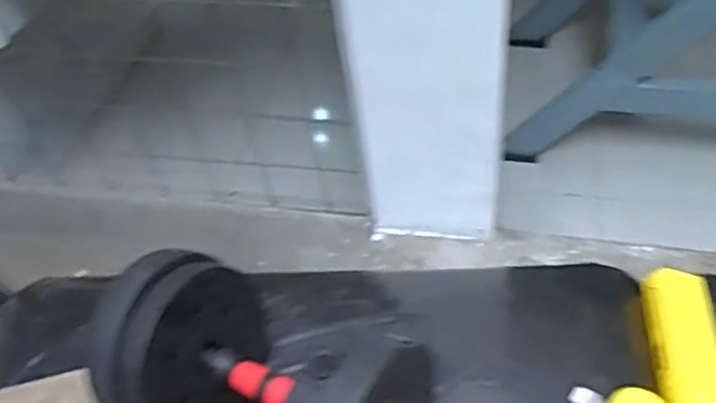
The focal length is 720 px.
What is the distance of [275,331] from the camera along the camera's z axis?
2.799 ft

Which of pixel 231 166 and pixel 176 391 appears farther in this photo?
pixel 231 166

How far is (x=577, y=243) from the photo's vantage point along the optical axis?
5.473 ft

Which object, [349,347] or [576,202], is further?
[576,202]

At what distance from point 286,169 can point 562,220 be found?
750 mm

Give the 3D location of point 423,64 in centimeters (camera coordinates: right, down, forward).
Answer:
(13.0, -26.6, 140.7)

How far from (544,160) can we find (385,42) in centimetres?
104.1

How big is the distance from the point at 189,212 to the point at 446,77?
0.83 m

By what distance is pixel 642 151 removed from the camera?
7.518ft

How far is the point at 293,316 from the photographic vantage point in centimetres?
86.1

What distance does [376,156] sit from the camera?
1.62 metres

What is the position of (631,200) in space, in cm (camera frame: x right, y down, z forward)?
(86.0, -0.3, 218.8)

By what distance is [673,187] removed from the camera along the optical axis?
221.7 centimetres

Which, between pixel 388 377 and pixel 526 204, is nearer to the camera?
pixel 388 377

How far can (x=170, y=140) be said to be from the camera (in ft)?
7.49

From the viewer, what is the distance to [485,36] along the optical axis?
4.315 ft

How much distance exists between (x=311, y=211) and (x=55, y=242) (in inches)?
26.96

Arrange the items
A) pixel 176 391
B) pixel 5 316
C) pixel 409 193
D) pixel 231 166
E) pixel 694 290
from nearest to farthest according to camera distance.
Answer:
1. pixel 176 391
2. pixel 694 290
3. pixel 5 316
4. pixel 409 193
5. pixel 231 166

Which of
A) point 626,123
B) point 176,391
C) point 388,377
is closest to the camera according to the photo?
point 388,377

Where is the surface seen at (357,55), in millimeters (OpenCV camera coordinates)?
(2, -288, 1447)

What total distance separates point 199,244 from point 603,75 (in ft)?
4.06

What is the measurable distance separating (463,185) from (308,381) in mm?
1026

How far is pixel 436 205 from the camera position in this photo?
64.58 inches
